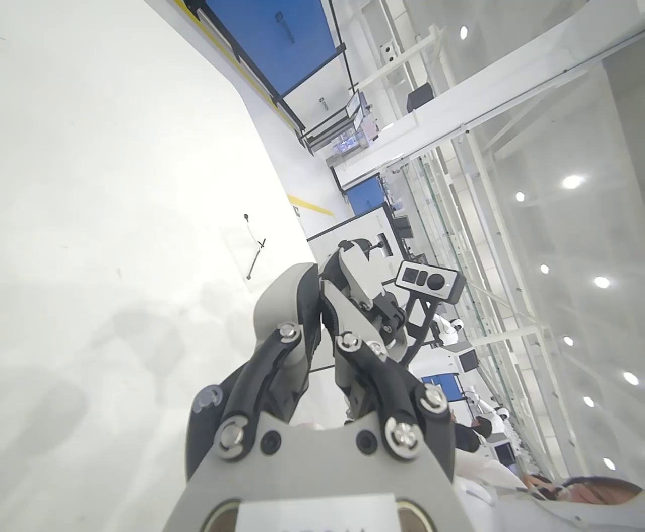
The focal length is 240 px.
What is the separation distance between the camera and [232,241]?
30.8 cm

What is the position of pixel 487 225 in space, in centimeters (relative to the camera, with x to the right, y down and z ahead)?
(296.3, -99.4, 401.1)

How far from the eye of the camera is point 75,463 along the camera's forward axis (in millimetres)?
117

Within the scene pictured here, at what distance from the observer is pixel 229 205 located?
0.330 m

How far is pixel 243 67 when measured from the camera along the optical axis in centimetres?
204.1

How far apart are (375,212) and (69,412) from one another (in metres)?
1.106

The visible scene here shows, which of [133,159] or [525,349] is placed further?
[525,349]

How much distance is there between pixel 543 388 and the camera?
158.19 inches

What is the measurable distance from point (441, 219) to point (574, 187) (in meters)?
1.982

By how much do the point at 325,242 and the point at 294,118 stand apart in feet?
8.626

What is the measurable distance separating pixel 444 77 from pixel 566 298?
3932 mm

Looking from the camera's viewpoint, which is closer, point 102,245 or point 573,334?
point 102,245

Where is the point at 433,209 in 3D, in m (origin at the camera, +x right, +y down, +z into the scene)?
(2.264, -1.445, 4.542)

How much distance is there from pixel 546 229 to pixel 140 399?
4.670m

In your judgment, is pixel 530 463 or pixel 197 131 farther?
pixel 530 463

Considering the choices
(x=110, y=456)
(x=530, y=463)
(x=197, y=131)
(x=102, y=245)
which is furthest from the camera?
(x=530, y=463)

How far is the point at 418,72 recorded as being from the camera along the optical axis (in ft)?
12.780

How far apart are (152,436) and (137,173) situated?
0.227m

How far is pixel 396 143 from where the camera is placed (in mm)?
3225

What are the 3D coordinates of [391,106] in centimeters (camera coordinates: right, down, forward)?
(127.4, -316.6, 406.5)

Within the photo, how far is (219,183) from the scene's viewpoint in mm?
329

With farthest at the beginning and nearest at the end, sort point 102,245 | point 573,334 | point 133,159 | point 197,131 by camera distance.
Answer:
point 573,334 → point 197,131 → point 133,159 → point 102,245

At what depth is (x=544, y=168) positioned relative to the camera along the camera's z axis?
294.9cm
